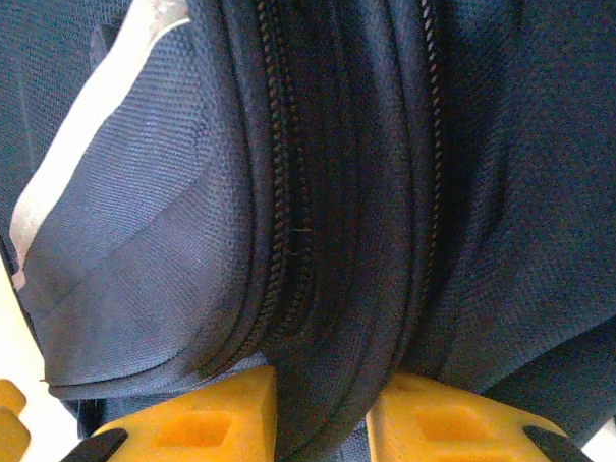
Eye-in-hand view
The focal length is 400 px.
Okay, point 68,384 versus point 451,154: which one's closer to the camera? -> Point 451,154
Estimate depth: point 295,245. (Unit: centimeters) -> Approx. 7.0 centimeters
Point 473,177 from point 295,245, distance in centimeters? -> Approx. 3.1 centimeters
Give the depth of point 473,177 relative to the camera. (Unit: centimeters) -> Approx. 6.5 centimeters
